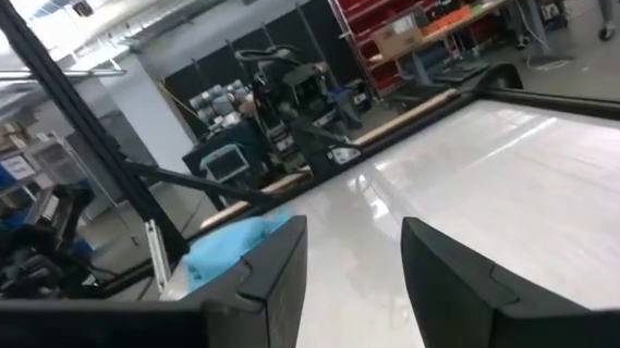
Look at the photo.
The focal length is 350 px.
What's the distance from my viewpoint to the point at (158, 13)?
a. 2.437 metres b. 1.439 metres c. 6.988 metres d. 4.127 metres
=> d
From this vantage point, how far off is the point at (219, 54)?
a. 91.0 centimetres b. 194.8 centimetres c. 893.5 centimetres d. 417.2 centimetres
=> d
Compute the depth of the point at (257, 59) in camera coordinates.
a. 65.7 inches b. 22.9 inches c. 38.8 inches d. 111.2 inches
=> b
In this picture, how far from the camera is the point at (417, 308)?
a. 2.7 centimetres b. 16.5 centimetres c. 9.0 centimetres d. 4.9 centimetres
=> c
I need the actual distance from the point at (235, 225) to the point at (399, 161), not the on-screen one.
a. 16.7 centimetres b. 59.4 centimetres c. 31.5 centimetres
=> c
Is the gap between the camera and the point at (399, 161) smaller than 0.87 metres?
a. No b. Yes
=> b
